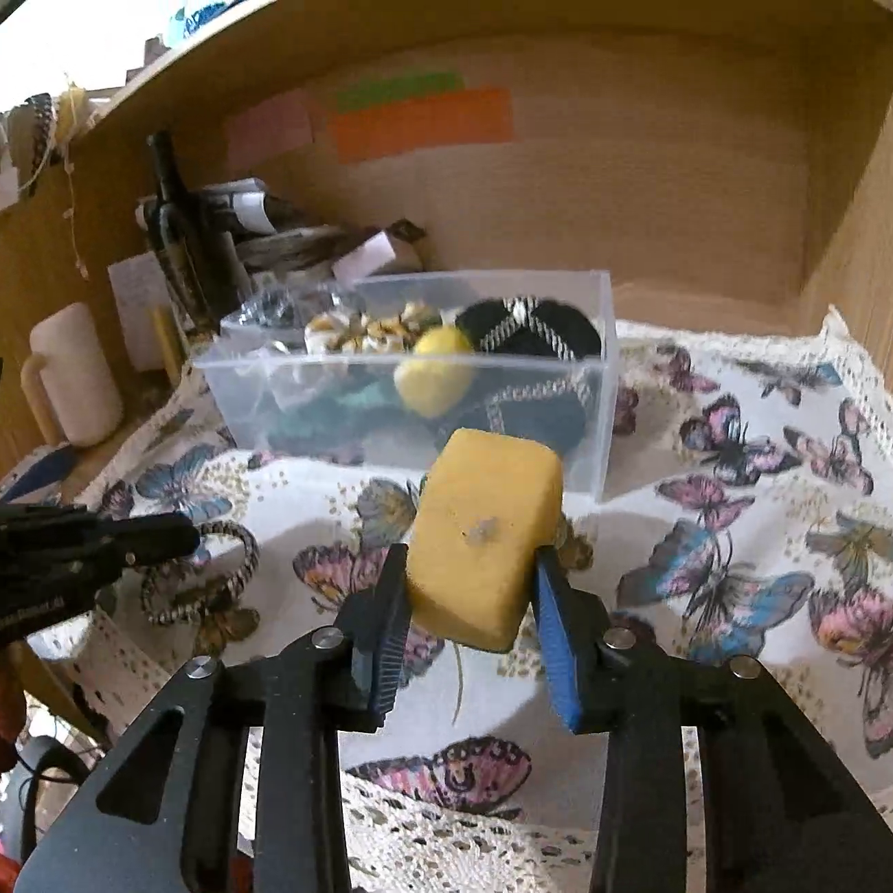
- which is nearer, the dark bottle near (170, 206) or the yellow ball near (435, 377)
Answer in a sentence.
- Between the dark bottle near (170, 206) and the yellow ball near (435, 377), the one closer to the camera is the yellow ball.
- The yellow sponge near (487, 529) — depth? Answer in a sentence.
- Measured from the camera, the yellow sponge near (487, 529) is 11.6 cm away.
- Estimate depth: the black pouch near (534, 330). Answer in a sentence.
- The camera sees the black pouch near (534, 330) at a depth of 21.7 cm.
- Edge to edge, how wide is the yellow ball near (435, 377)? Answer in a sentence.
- The estimated width of the yellow ball near (435, 377) is 3.1 cm.
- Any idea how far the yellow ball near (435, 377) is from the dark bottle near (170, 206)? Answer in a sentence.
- In the real scene, the yellow ball near (435, 377) and the dark bottle near (170, 206) are separated by 36.1 cm, point to point.
